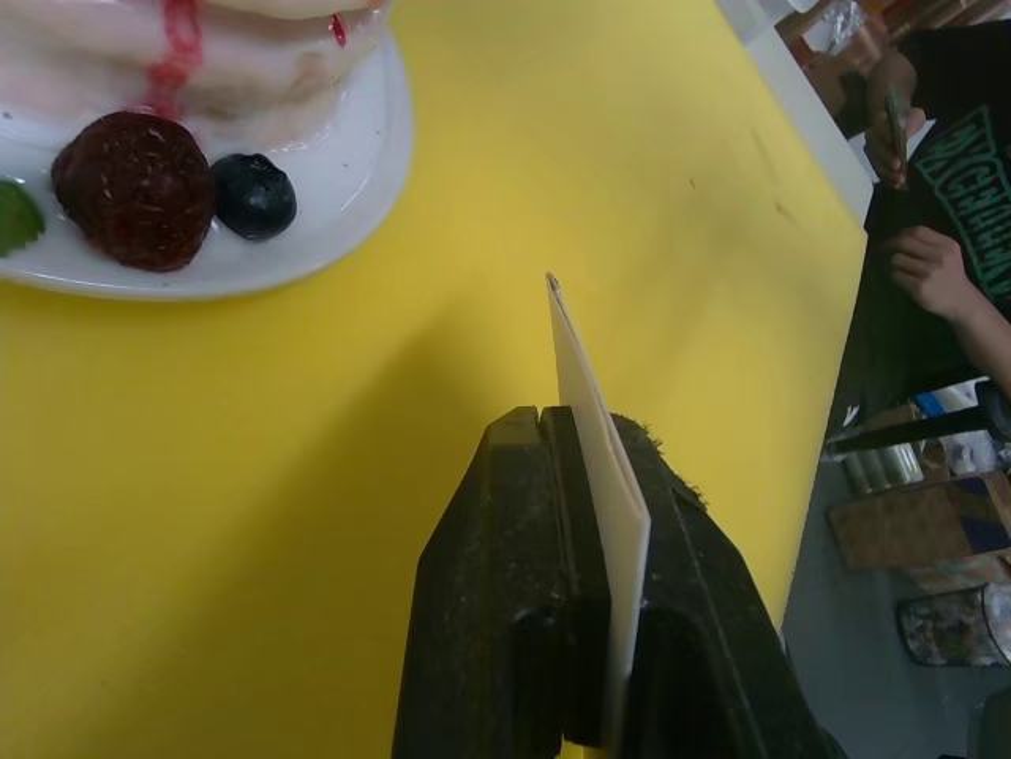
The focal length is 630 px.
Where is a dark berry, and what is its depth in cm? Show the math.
Position in the image: (255, 193)
Edges: (250, 155), (259, 240)
Size in the image = √((259 - 250)² + (240 - 155)²) = 85 px
Real size ≈ 1.3 cm
Depth = focal length · real size / size in the image = 630 · 1.3 / 85 = 9.6 cm
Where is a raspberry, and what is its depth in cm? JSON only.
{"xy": [139, 188], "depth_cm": 7.5}
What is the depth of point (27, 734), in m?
0.069
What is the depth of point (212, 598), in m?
0.085
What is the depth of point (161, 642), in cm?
7.9
